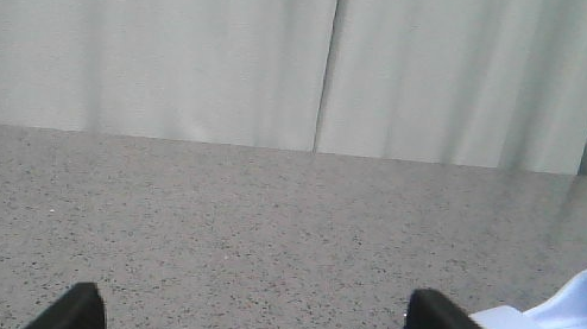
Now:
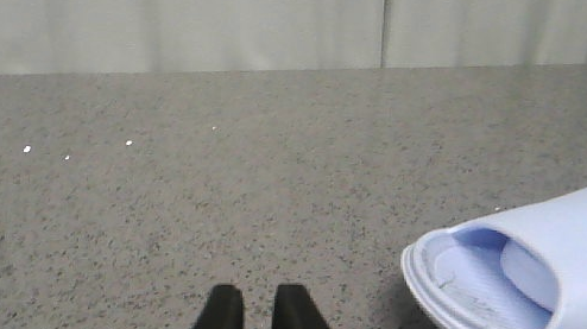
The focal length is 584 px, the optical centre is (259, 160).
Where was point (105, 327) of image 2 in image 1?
out of view
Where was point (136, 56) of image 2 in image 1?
[72, 114]
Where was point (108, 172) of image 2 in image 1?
[26, 243]
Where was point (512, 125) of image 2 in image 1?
[427, 225]
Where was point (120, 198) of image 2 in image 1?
[34, 275]
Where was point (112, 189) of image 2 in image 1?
[27, 263]
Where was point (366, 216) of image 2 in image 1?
[282, 314]
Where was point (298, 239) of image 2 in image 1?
out of view
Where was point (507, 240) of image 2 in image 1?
out of view
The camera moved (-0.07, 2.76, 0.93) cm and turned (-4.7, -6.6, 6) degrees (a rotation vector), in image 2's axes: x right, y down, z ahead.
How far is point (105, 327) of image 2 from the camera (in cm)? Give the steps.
Match in image 1: out of view, so can't triangulate
Depth ≈ 26.4 cm
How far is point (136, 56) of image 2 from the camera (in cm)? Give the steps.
Match in image 1: (72, 114)
Lens distortion: small
Corrected for the turn = (72, 114) rotated by (4.7, 6.6, -6) degrees = (136, 84)
Shift in y = 84 - 56 = 28 px
Pixels from centre = 84 - 160 = -76 px
Depth = (focal length × move down - pixels from centre × move ahead) / shift = (584 × 2.76 - (-76) × 0.93) / 28 = (1611.84 - (-70.68)) / 28 = 1682.52 / 28 = 60.1 cm
